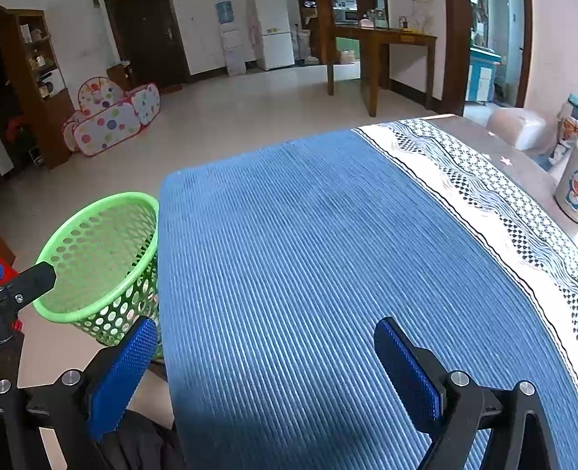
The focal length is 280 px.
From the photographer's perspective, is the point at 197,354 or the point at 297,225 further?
the point at 297,225

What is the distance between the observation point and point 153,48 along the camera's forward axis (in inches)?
128.25

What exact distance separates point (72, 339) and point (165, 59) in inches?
169.28

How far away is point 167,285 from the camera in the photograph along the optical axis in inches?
10.06

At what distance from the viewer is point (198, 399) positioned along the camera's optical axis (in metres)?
0.175

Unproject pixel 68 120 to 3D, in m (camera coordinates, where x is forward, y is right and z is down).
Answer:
(2.331, -2.621, -1.416)

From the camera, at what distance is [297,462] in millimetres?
139

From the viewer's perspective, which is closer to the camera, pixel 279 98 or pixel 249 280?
pixel 249 280

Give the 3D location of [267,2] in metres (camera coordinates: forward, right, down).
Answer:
(3.048, -0.234, -3.472)

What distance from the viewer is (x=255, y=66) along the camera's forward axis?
4.062m

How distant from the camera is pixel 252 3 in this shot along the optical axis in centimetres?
309.1

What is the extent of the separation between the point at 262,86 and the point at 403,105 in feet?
5.640

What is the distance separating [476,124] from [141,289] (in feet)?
2.429

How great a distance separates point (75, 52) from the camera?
7.362 feet

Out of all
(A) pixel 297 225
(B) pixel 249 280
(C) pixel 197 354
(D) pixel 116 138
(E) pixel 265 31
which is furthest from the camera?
(E) pixel 265 31

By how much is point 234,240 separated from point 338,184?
150 mm

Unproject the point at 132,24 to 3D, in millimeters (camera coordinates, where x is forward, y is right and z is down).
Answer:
(2829, -2333, -3327)

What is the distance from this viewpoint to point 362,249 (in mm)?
267

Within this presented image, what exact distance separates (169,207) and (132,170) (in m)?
1.938

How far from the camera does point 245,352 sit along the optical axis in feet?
0.665

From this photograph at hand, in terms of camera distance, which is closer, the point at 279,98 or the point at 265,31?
the point at 279,98

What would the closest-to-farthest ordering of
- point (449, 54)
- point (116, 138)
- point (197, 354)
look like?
1. point (197, 354)
2. point (449, 54)
3. point (116, 138)

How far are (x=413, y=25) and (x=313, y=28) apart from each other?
2398 millimetres
